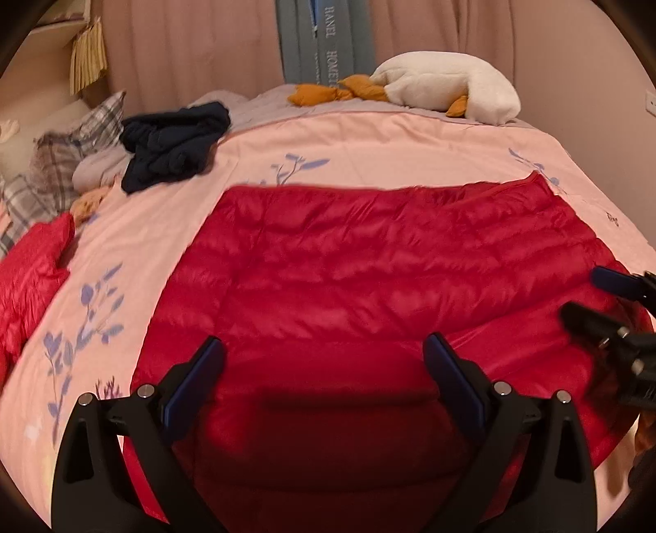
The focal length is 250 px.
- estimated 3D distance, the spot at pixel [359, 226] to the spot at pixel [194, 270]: 107 millimetres.
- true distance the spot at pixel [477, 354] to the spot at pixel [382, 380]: 55 millimetres.
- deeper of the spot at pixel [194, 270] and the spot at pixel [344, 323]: The spot at pixel [194, 270].
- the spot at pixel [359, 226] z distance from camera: 153 millimetres.
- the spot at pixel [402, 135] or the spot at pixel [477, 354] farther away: The spot at pixel [402, 135].
